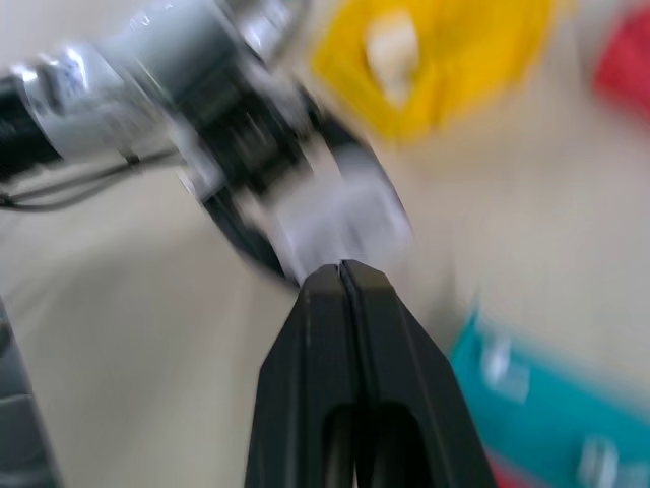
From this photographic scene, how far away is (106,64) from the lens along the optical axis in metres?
0.193

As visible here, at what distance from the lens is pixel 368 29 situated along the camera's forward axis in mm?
363

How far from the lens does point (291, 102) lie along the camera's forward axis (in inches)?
7.78

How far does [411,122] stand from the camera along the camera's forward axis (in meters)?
0.324

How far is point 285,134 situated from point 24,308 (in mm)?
254

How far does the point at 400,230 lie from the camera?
185 millimetres

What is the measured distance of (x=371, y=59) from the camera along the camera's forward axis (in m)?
0.371

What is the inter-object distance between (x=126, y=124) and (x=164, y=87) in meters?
0.048

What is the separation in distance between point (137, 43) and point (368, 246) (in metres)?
0.138

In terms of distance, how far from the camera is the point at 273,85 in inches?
7.57

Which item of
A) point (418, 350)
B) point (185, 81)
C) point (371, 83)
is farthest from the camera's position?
point (371, 83)

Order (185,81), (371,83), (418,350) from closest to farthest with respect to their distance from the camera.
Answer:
(418,350) < (185,81) < (371,83)

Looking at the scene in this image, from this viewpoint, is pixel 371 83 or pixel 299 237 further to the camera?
pixel 371 83

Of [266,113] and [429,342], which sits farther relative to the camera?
[266,113]

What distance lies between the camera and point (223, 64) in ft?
0.587

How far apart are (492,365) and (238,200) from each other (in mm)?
170

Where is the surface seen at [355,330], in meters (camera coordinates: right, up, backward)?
(0.006, -0.015, -0.068)

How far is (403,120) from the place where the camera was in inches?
12.41

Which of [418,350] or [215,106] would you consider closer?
[418,350]

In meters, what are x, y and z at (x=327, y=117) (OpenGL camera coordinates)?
(0.004, 0.066, -0.207)

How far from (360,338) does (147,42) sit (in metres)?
0.173

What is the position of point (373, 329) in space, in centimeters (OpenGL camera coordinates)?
(0.9, -1.4, -6.6)
